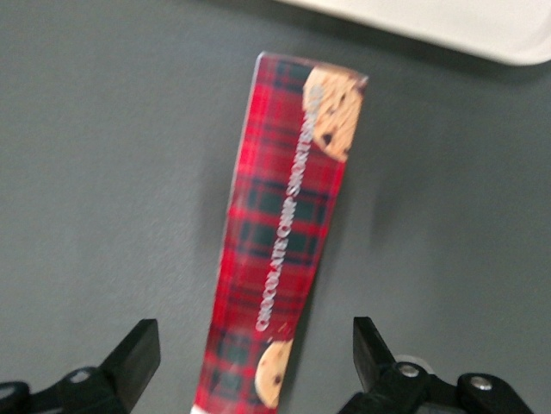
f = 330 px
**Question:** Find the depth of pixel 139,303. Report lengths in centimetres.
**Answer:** That's 21.8 cm.

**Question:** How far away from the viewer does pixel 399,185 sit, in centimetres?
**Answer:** It's roughly 20.2 cm from the lens.

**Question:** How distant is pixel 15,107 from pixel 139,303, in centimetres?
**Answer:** Somewhere around 13.9 cm.

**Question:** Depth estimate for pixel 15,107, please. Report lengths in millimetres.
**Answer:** I'd estimate 196 mm.

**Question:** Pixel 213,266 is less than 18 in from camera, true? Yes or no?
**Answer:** Yes.

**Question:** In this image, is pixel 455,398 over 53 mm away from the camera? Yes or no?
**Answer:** Yes.

